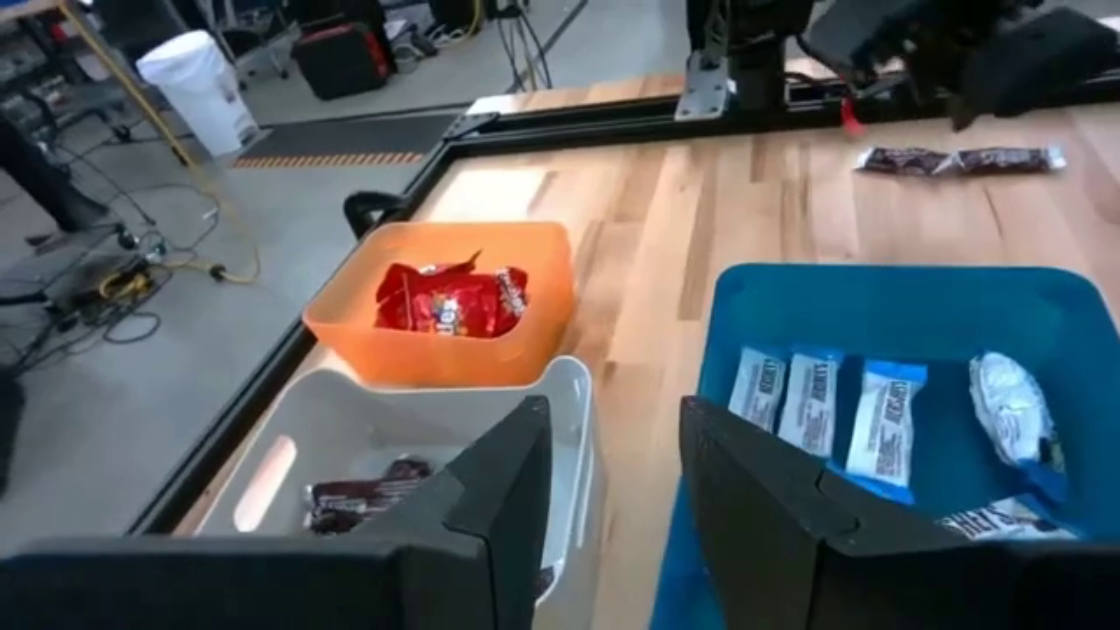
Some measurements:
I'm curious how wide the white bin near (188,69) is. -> My estimate is 16.7 inches.
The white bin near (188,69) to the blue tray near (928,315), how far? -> About 160.5 inches apart.
